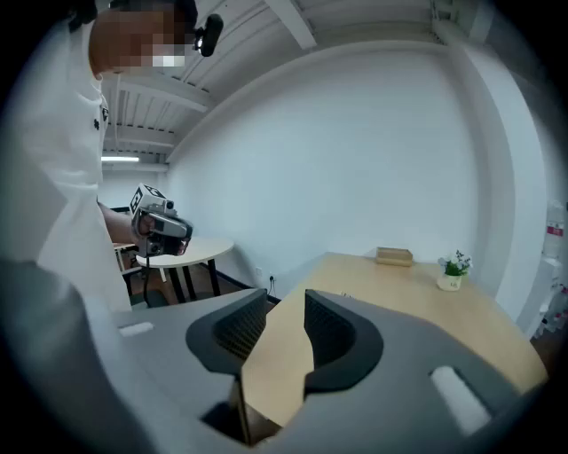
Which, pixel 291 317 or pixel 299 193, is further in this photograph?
pixel 299 193

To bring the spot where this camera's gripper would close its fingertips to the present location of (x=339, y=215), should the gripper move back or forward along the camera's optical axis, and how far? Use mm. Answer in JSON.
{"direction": "forward", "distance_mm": 868}

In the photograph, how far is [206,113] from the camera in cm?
165.2

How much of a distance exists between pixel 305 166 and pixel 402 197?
30.29 inches

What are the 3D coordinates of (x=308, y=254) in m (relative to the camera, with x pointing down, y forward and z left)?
(0.265, 1.154, -0.212)

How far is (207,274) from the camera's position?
2.129 m

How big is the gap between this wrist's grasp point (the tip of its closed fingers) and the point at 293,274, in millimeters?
1247

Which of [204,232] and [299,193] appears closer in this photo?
[299,193]

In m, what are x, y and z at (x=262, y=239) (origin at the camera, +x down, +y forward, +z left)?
(0.171, 1.429, 0.239)

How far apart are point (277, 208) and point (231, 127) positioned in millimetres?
1349

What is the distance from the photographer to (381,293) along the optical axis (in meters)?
0.470

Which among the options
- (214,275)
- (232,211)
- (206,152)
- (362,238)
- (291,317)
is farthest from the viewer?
(206,152)

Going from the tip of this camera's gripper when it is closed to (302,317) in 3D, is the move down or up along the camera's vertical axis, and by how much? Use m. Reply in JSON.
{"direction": "down", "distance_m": 0.268}

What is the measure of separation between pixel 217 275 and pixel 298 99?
2.669 metres

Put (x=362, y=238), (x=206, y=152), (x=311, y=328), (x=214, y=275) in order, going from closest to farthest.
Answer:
(x=311, y=328) < (x=362, y=238) < (x=214, y=275) < (x=206, y=152)

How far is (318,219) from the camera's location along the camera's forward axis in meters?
1.071

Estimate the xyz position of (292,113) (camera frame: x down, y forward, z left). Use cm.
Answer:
(-104.8, 104.8, -7.6)

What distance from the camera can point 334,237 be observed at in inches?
40.03

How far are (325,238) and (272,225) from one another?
1.777 ft

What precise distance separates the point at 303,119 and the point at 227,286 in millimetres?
2281

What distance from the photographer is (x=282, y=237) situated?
4.196 ft

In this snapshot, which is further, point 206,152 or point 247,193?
point 206,152

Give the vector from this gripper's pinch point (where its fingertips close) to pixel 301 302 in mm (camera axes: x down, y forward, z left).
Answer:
(257, 373, -74)

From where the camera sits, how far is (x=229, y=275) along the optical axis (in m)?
1.913

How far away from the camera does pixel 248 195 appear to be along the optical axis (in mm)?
1456

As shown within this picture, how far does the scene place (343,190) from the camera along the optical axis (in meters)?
0.935

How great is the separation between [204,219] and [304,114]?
211.0 cm
